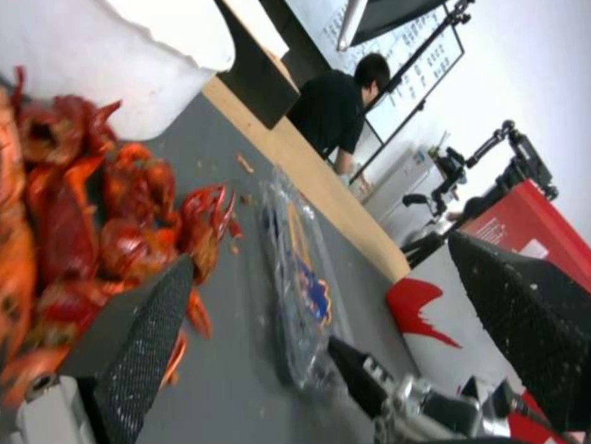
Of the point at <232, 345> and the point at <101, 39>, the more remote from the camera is the point at <232, 345>.
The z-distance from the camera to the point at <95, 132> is 19 cm.
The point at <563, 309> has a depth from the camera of 7 cm.
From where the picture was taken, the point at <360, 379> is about 25 cm away.
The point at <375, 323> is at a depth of 51 cm.
